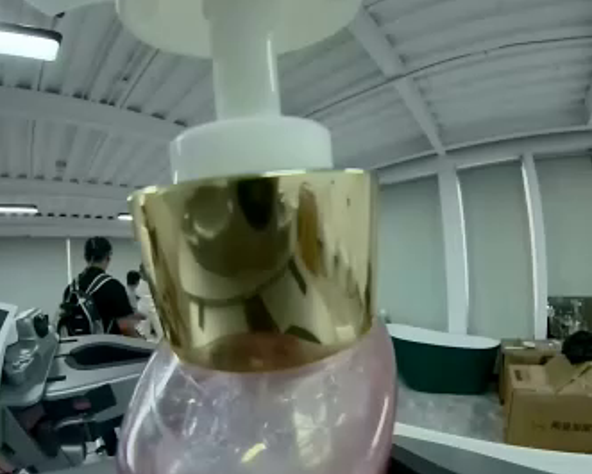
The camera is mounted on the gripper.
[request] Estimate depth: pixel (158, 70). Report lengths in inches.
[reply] 73.1 inches
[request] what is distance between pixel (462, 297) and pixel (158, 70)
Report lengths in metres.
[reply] 3.708 metres
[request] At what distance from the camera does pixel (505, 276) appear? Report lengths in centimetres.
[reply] 259.8 centimetres
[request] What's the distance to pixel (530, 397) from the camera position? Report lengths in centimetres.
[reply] 117.3 centimetres
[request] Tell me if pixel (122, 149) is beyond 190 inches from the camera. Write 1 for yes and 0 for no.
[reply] 0
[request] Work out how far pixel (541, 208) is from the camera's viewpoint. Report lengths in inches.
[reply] 93.6 inches
